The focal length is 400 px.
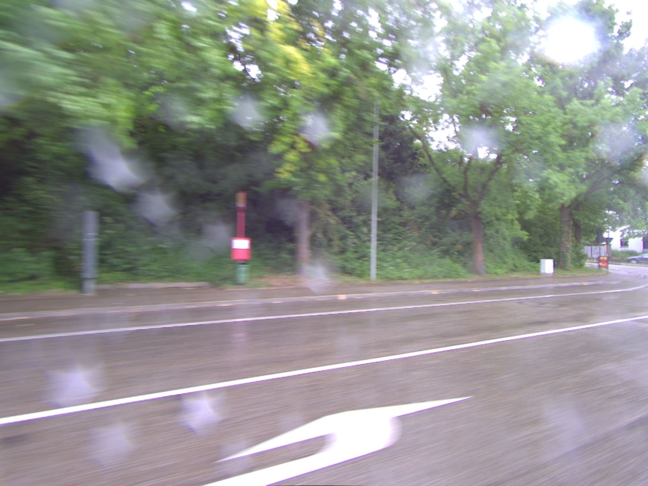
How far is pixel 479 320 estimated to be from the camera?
27.1 feet

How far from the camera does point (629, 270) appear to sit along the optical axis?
97.8 ft

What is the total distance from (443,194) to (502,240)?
4.91 m

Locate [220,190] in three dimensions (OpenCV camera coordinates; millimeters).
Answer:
(-4451, -2176, 17107)

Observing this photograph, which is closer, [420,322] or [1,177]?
[420,322]

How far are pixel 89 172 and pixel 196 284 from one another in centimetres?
579

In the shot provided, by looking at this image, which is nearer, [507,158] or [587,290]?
[587,290]

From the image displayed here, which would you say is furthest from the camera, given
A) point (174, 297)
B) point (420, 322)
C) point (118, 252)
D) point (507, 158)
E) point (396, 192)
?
point (396, 192)

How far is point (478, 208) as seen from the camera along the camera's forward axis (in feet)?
70.3

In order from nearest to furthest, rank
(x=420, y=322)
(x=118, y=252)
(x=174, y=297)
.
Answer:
(x=420, y=322)
(x=174, y=297)
(x=118, y=252)

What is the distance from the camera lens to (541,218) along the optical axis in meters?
32.1

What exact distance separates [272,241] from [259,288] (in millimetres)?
5468

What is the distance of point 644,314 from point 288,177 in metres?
10.7

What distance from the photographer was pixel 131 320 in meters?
13.6

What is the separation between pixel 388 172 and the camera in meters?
29.4

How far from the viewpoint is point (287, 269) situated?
16.0m

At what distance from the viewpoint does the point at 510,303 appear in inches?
425

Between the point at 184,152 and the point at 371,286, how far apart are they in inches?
394

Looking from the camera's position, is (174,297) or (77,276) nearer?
(174,297)

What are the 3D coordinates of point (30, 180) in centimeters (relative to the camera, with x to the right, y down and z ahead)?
(-1072, -219, 1442)

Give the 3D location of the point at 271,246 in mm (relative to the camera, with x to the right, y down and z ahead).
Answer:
(-2447, 183, 18739)

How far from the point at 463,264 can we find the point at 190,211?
49.0 ft

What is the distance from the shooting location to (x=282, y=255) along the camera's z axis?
16134mm
